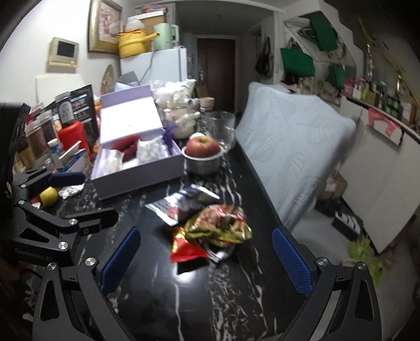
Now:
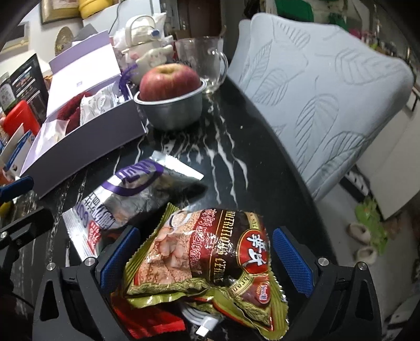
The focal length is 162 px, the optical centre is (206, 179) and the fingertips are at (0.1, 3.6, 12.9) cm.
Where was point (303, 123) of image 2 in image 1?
[283, 174]
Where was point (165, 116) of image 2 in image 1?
[199, 166]
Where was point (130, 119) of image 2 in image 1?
[178, 165]
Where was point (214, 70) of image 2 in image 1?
[227, 139]
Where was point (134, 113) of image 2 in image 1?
[181, 162]
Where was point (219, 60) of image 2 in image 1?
[231, 133]
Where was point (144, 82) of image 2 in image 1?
[190, 145]
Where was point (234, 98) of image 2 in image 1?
[238, 158]
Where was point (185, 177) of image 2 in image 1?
[211, 197]
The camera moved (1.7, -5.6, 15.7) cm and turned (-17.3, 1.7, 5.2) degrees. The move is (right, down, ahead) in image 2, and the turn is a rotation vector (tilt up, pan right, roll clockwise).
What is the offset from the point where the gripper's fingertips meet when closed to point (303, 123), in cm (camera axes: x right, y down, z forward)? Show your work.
Match in image 1: (283, 174)
Lens distortion: too large to triangulate
Depth ≈ 25.2 cm
Right of the camera ≈ 18.2 cm
Down from the camera ≈ -10.5 cm
Offset = (right, down, depth) - fingertips = (18.2, -10.5, 25.2) - (0.1, 3.6, 12.9) = (18.1, -14.1, 12.3) cm
Between the fingers? no
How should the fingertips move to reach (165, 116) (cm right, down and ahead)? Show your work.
Match in image 1: (199, 166)
Lens distortion: too large to triangulate
Depth ≈ 18.0 cm
Right of the camera ≈ -5.0 cm
Down from the camera ≈ -7.6 cm
Offset = (right, down, depth) - fingertips = (-5.0, -7.6, 18.0) - (0.1, 3.6, 12.9) = (-5.1, -11.2, 5.1) cm
Between the fingers? no
